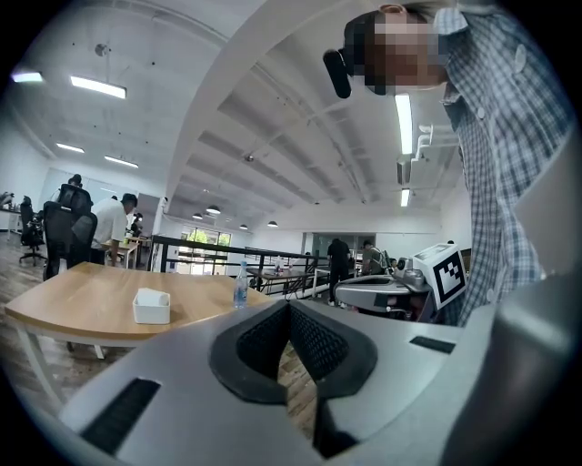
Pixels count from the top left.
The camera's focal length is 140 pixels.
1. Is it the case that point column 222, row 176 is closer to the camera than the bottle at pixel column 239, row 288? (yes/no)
No.
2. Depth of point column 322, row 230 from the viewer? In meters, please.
5.42 m.
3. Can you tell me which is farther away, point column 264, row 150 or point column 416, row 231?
Point column 416, row 231.
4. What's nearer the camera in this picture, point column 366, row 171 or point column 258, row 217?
Point column 366, row 171.
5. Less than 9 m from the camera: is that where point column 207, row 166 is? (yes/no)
Yes.
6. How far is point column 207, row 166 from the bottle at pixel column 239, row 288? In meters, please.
4.84 m.
